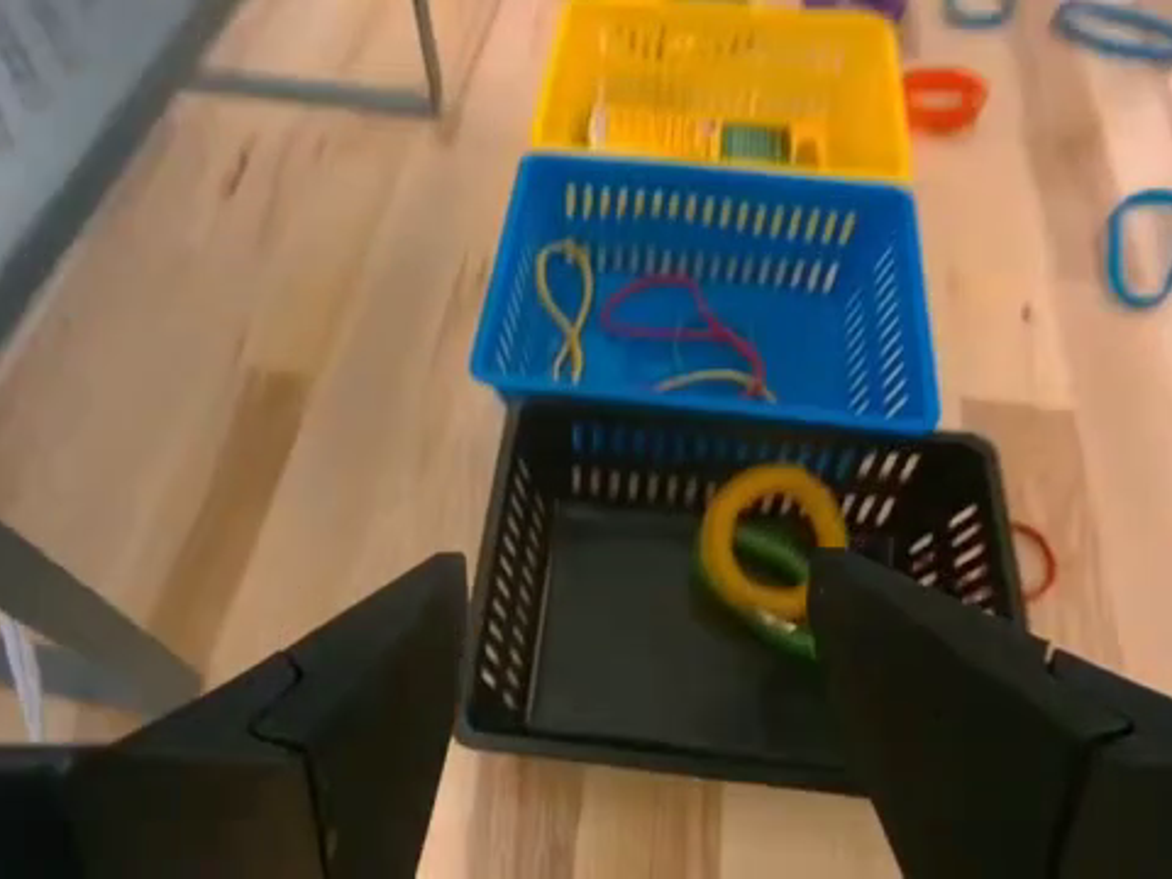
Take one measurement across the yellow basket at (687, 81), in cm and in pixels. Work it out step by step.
Actual span ≈ 15.2 cm
Edge pixels: (550, 65), (902, 98)
Span in the image = √((902 − 550)² + (98 − 65)²) = 354 px
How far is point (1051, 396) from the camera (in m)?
0.32
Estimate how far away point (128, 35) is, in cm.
19.4
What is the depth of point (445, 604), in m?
0.09
